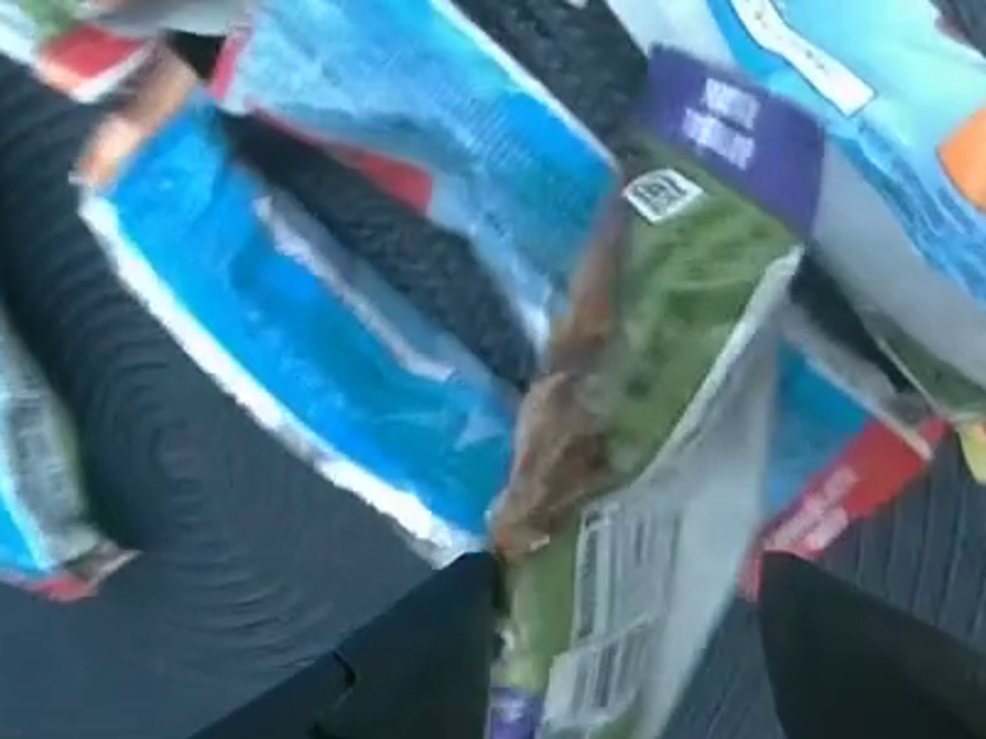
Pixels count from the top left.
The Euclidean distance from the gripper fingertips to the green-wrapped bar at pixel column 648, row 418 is 2.6 cm.
